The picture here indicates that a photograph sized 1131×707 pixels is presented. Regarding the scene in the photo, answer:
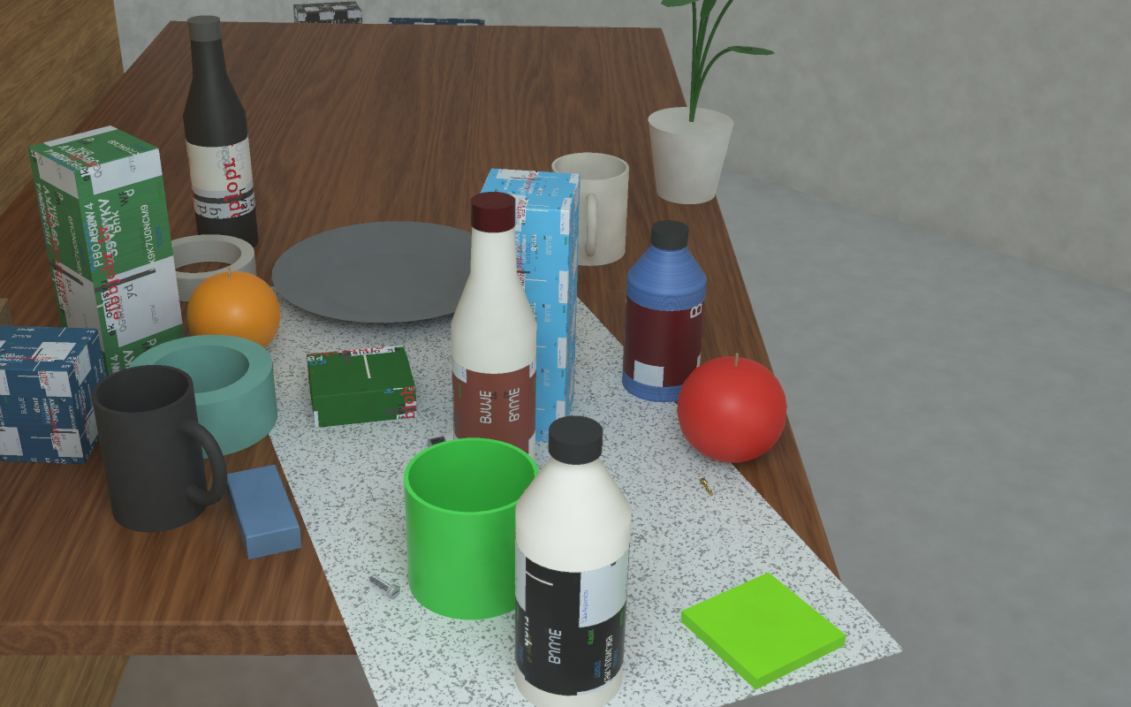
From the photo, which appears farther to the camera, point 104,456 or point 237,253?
point 237,253

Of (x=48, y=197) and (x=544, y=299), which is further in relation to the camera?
(x=48, y=197)

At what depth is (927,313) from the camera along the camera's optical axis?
10.920 ft

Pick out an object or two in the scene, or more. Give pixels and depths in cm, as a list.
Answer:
- box [360, 386]: 105.7 cm

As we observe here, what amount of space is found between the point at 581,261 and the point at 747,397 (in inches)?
15.31

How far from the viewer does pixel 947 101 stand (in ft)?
11.802

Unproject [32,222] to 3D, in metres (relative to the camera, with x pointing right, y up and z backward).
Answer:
(-0.563, 0.139, -1.395)

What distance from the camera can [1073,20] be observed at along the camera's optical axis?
330.0 centimetres

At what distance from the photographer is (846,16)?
12.150ft

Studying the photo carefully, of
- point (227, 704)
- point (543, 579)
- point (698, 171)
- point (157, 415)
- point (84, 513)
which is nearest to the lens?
point (543, 579)

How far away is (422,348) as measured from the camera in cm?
117.4

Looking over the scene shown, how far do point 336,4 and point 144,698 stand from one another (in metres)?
1.281

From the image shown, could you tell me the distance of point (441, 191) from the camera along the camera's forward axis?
1.494m

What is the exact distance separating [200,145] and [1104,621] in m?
1.789

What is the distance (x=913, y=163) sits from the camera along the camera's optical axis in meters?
3.733

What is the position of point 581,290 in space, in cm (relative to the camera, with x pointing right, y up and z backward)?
(1.6, 6.1, -128.3)

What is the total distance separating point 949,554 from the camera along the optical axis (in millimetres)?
2469

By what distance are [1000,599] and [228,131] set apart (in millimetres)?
1677
